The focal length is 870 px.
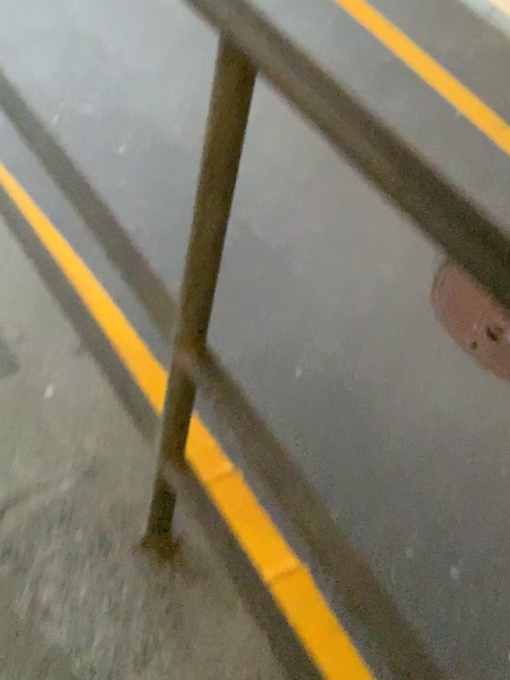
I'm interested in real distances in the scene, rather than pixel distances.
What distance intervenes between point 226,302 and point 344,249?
1.86 ft

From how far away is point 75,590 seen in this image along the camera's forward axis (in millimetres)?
1389

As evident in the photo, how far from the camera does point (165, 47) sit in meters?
4.45

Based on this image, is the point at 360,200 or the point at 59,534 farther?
the point at 360,200

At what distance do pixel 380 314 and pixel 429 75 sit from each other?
246cm

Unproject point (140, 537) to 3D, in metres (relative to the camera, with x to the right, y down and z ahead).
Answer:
(-0.19, 0.33, 1.48)

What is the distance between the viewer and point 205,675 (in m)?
1.34

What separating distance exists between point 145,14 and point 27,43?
78 cm

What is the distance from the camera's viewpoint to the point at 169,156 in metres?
3.64

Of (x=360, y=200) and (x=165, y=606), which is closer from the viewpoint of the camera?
(x=165, y=606)

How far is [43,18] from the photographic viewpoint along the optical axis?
4562 mm

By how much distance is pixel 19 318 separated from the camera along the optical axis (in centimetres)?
175

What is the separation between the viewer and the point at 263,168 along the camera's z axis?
4015 mm

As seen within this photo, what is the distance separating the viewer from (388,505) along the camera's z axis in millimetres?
2743

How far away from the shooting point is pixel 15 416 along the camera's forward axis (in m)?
1.59

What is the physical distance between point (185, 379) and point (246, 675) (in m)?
0.52

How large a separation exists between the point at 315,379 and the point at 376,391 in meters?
0.22

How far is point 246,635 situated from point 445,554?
1.39 meters

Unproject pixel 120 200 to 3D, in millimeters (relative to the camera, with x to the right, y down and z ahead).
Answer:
(-521, -539, 3352)

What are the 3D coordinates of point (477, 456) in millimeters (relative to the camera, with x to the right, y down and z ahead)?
(736, 383, 2934)
